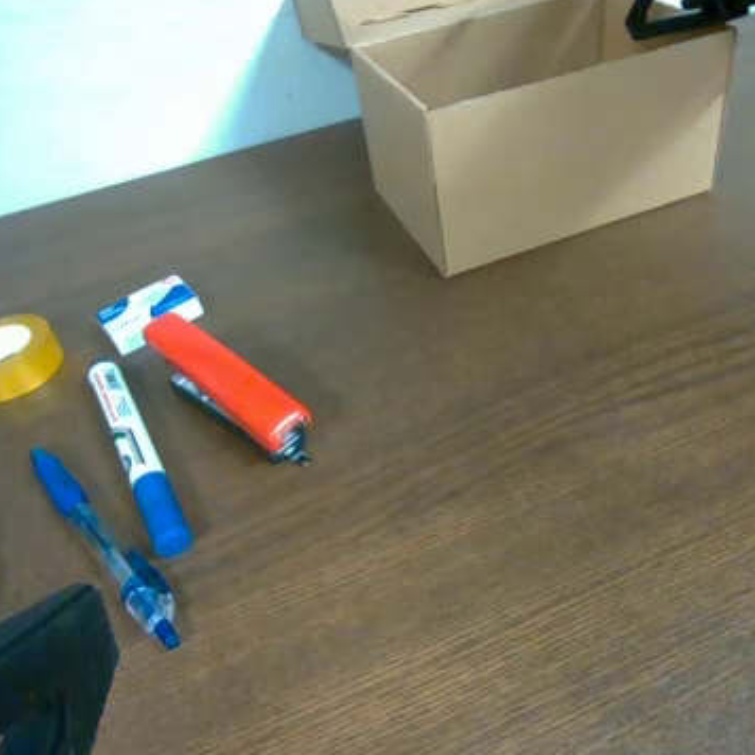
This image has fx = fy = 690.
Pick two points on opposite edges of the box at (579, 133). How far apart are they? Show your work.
True size ≈ 22.2 cm
Edge pixels: (365, 133), (720, 133)
Size in the image = 720 − 365 = 355 px
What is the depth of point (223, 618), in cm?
26.1
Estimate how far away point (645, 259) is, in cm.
40.4
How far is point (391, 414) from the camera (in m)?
0.332
